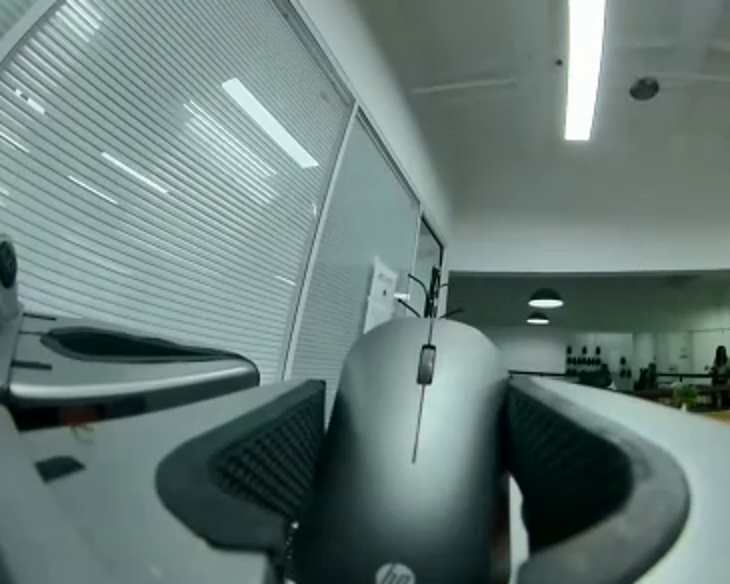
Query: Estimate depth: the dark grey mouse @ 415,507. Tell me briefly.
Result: Maybe 0.08 metres.
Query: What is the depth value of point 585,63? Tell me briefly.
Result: 1.06 metres.
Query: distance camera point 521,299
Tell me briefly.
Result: Roughly 5.20 metres from the viewpoint.
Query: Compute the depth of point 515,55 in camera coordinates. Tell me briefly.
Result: Somewhere near 1.74 metres.
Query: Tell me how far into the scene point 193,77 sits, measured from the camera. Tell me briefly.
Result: I'd say 0.68 metres.
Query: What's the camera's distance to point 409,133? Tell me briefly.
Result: Its depth is about 1.94 metres.
